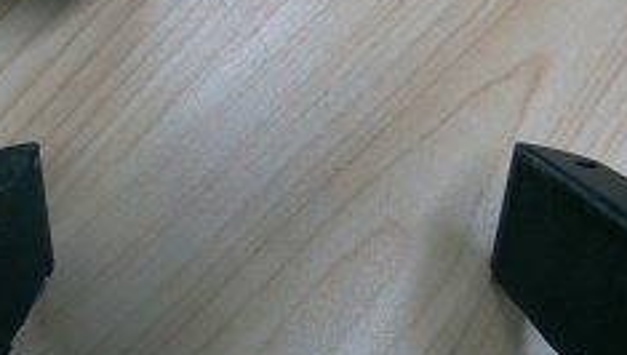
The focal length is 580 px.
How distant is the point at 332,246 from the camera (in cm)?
10.6

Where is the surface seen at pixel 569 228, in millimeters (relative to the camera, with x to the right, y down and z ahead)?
(32, 7, 79)

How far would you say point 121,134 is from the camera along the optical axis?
110 millimetres

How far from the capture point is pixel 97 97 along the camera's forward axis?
0.113 metres

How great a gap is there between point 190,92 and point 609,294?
0.080 m

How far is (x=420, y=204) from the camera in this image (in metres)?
0.112

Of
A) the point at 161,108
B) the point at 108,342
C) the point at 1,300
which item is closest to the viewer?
the point at 1,300

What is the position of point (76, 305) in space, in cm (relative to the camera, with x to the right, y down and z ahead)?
(-4.1, 2.2, 9.4)

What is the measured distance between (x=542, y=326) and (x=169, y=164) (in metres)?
0.068

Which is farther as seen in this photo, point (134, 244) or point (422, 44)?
point (422, 44)

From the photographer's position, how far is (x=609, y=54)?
0.438ft

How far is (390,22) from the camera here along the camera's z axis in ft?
0.427

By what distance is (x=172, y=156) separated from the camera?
0.109 meters

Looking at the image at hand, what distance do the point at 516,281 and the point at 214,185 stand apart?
54 mm

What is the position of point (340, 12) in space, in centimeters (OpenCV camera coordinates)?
(0.5, -3.6, 13.0)

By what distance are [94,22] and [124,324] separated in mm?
66

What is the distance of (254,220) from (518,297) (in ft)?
0.148

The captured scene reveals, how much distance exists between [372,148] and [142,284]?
5.1 centimetres

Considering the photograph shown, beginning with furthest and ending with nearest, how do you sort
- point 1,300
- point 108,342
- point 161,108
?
1. point 161,108
2. point 108,342
3. point 1,300

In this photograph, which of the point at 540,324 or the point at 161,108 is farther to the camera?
the point at 161,108

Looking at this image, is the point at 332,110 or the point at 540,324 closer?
the point at 540,324

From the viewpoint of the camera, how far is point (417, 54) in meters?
0.127

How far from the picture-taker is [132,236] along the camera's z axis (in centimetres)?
10.1
